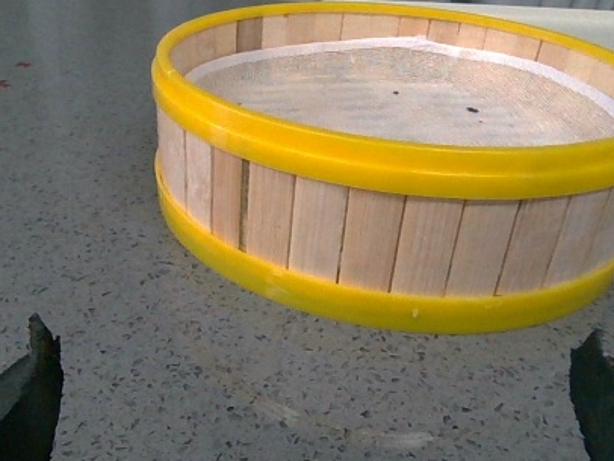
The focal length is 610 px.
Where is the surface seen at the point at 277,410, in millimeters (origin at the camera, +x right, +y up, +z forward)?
(-9, -52, 174)

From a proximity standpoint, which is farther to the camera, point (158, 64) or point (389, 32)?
point (389, 32)

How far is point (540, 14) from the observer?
2.294 feet

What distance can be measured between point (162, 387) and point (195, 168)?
0.080m

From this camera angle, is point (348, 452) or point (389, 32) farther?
point (389, 32)

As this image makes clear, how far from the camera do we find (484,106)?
33.6 centimetres

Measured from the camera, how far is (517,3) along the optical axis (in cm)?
73.6

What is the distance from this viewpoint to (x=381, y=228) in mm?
191

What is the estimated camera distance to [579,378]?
102mm

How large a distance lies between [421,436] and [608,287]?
118 mm

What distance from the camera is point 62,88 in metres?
0.395

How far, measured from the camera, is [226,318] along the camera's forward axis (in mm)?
208

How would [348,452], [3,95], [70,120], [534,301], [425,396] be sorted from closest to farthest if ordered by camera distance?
1. [348,452]
2. [425,396]
3. [534,301]
4. [70,120]
5. [3,95]

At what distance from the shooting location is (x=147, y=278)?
0.728ft

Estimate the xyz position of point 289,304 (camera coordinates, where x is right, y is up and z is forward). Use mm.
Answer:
(-6, -26, 214)

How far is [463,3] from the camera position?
0.762 meters

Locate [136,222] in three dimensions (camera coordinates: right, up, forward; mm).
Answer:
(-73, 3, 254)

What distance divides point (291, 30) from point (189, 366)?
0.758 feet

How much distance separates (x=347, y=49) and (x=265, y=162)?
20.3 cm

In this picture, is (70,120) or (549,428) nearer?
(549,428)

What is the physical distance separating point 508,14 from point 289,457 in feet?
2.127

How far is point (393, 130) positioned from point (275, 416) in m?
0.166

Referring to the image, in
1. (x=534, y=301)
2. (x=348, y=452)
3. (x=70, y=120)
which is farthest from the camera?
(x=70, y=120)
